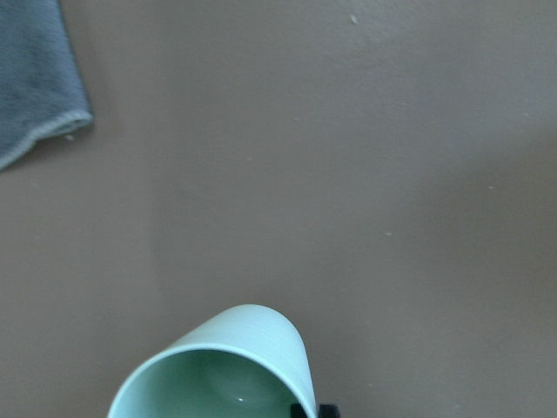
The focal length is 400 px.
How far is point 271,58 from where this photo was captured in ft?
0.757

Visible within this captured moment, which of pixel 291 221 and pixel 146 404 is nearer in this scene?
pixel 146 404

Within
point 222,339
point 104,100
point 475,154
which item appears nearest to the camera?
point 222,339

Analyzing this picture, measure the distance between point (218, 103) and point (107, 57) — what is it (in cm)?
7.5

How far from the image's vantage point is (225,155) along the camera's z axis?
23.5 centimetres

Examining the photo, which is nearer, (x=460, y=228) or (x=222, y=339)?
(x=222, y=339)

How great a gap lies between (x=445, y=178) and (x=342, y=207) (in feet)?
0.190

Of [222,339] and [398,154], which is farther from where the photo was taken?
[398,154]

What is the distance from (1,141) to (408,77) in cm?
24.1

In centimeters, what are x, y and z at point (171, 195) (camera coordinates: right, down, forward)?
(-6.4, -0.7, 23.9)

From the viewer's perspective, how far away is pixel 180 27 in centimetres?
23.7

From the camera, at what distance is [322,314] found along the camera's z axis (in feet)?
0.751

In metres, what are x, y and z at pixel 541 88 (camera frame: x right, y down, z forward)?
(0.140, -0.064, 0.214)

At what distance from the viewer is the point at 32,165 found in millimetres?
249

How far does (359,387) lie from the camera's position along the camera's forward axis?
0.745 ft

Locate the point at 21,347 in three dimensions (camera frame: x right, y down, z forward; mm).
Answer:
(-162, 88, 251)

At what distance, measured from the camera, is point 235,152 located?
0.768ft

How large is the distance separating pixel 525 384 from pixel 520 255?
0.070m

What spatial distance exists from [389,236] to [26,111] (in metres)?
0.222

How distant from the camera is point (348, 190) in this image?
0.744 ft

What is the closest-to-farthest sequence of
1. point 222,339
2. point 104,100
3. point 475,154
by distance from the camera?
point 222,339 → point 475,154 → point 104,100

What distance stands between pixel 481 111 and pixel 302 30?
10.9 centimetres

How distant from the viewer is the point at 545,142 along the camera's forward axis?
214mm
